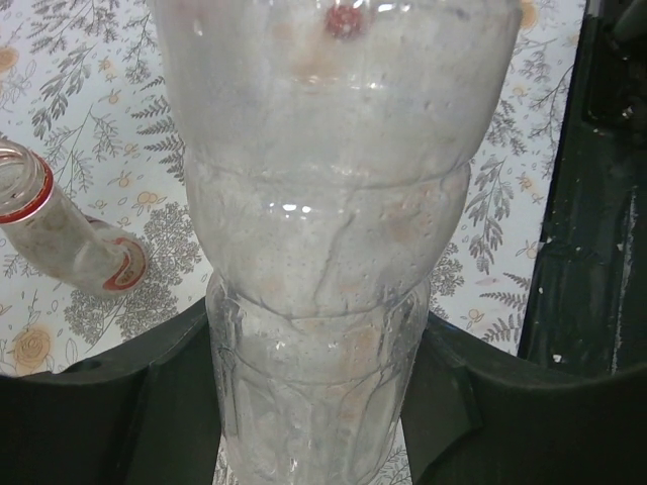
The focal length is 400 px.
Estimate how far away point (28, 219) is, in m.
0.19
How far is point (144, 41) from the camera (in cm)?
38.5
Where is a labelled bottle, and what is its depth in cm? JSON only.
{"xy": [75, 248], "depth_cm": 22.5}
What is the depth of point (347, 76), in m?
0.05
